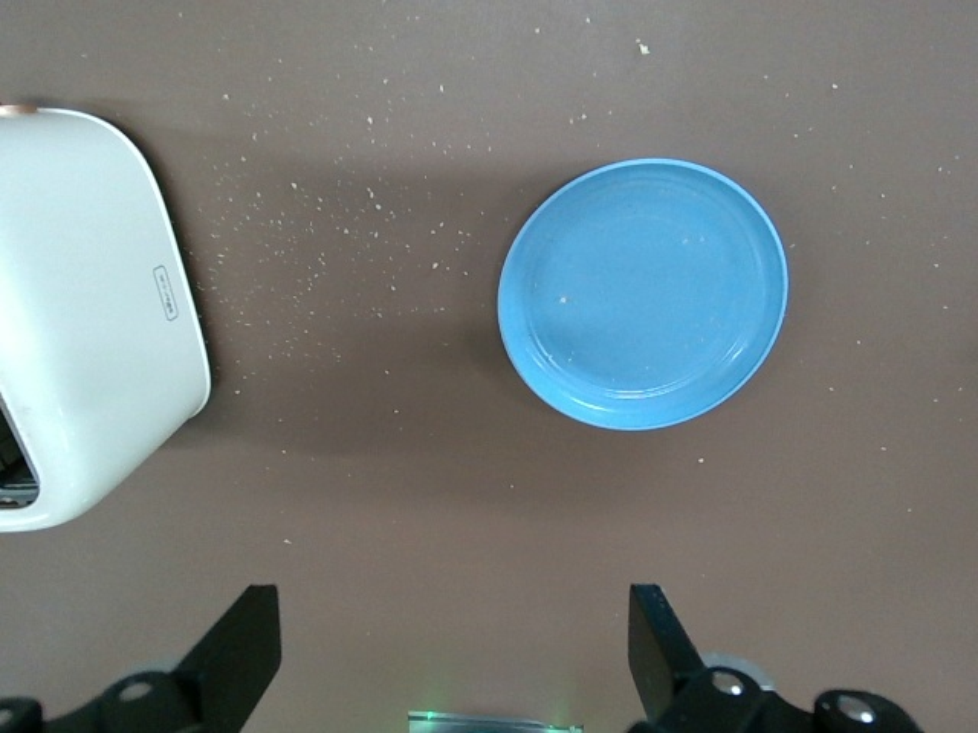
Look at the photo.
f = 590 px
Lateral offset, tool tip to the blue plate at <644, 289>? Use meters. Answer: right by 0.117
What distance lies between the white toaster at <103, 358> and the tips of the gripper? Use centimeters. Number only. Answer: 28.8
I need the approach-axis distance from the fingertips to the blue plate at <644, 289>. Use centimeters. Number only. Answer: 26.9
